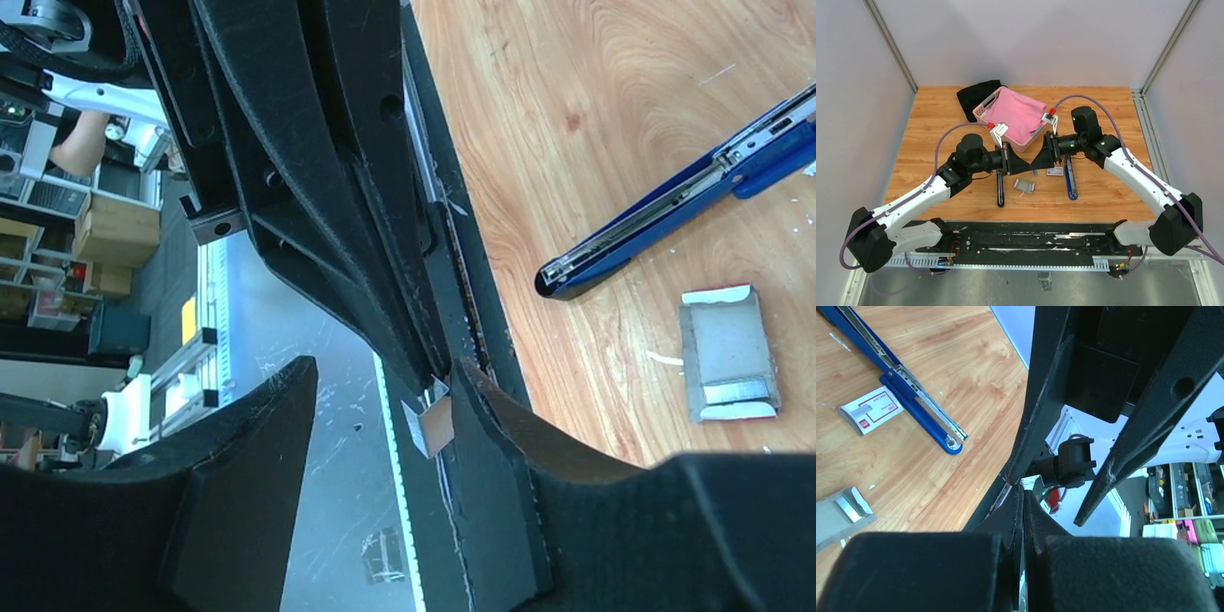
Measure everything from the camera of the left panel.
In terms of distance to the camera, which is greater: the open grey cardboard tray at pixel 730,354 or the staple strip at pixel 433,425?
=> That would be the open grey cardboard tray.
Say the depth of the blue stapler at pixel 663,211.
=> Looks like 32.1 centimeters.
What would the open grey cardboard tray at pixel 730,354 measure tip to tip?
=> Estimated 7.7 centimeters.
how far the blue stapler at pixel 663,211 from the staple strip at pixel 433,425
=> I'd say 25.5 centimeters.
